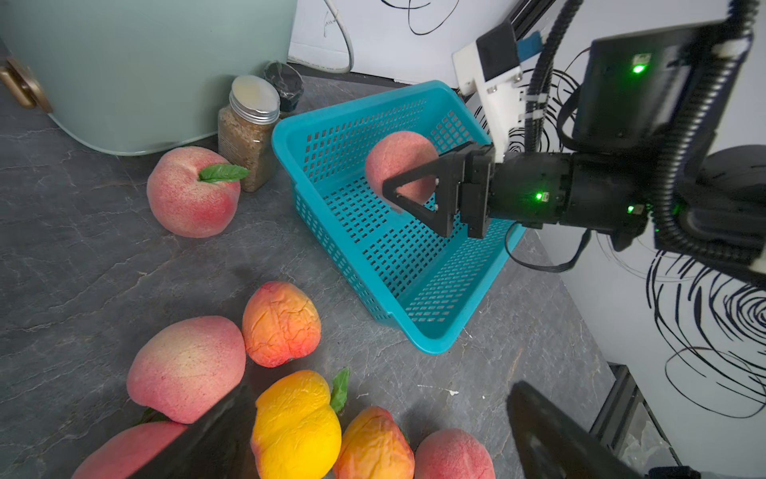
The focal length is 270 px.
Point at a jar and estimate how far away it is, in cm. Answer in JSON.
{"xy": [248, 117], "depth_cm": 24.3}
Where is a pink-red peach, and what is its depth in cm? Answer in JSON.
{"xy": [192, 206], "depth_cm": 23.1}
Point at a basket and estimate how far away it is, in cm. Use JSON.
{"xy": [421, 278], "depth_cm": 40.2}
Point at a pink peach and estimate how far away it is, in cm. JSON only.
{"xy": [139, 443], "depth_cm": 17.1}
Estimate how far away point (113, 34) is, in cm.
18.6
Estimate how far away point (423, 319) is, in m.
0.304
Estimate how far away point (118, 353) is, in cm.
22.2
